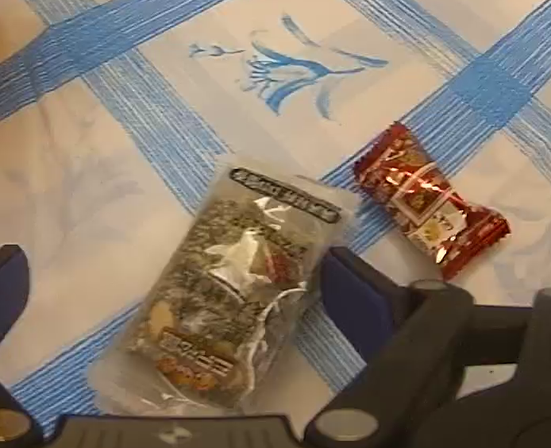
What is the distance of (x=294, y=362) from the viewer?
0.17 metres

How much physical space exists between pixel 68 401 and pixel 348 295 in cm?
8.7

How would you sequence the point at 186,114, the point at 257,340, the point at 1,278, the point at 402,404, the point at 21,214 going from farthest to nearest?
1. the point at 186,114
2. the point at 21,214
3. the point at 257,340
4. the point at 1,278
5. the point at 402,404

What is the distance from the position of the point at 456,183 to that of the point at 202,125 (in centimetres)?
9.2

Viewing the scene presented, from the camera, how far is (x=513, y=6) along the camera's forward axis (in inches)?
9.56

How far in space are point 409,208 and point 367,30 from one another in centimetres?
8.8

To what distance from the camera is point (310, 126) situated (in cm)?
20.7

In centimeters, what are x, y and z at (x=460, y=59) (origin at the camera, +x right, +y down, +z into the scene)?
(7.7, -6.3, 22.6)

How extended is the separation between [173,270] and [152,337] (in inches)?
0.73

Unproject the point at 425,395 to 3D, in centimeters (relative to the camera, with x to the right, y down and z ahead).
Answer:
(2.1, 2.4, 7.8)

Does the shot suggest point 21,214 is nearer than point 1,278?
No

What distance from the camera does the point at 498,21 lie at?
238 millimetres

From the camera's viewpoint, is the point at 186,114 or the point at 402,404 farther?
the point at 186,114

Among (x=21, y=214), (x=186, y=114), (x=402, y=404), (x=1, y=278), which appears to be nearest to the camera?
(x=402, y=404)

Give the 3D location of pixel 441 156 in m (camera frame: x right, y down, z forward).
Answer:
(0.059, -0.022, 0.205)

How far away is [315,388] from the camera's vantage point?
168mm

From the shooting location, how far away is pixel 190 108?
0.682 ft

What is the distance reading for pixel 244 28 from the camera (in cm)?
22.6

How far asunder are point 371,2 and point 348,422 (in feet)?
0.68

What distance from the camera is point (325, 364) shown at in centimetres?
17.1

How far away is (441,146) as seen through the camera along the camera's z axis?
8.15 inches

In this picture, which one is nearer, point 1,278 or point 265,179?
point 1,278
